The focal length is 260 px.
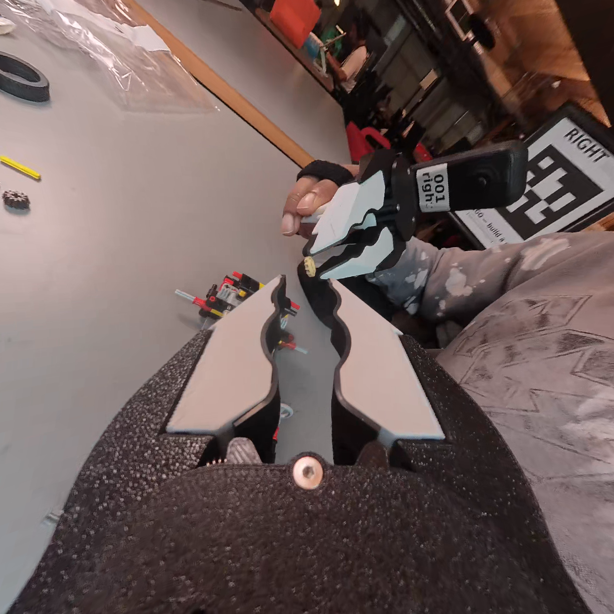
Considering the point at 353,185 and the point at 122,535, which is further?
the point at 353,185

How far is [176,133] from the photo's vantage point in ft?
1.182

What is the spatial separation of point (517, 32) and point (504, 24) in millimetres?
254

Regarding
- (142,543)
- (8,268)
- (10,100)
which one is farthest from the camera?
(10,100)

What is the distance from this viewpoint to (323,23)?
3732 mm

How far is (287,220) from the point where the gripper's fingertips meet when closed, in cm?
7.4

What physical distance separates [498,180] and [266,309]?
0.670ft

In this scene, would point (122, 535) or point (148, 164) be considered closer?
point (122, 535)

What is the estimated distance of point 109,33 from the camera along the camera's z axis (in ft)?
1.137

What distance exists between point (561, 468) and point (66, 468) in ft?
1.024

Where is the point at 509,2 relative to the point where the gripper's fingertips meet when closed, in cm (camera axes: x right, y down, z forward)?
(318.3, -477.3, 390.1)

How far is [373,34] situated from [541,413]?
16.494 ft

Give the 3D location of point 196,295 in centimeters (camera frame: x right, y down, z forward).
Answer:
(-10.3, -1.1, 24.2)

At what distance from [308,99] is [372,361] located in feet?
3.804

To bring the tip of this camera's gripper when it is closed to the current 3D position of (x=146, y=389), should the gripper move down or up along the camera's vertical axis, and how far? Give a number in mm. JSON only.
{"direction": "down", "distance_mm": 38}

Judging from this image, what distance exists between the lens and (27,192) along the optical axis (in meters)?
0.197

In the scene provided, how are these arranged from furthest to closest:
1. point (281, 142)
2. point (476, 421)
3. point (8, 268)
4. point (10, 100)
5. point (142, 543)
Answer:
point (281, 142)
point (10, 100)
point (8, 268)
point (476, 421)
point (142, 543)

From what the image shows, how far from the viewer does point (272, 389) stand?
0.074 meters

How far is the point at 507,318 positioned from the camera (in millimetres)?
289

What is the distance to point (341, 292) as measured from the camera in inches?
4.65

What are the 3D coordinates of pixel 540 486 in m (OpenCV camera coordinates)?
(0.168, 0.129, 0.185)

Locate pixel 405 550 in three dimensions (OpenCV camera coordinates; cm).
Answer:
(1.6, 4.0, 4.2)

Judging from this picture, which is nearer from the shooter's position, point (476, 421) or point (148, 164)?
point (476, 421)

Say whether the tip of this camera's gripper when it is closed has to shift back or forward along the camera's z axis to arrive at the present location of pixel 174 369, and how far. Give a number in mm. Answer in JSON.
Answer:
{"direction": "back", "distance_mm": 73}

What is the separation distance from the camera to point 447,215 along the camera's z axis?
723 millimetres

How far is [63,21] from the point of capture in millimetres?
292

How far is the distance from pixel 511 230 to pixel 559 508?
26.36 inches
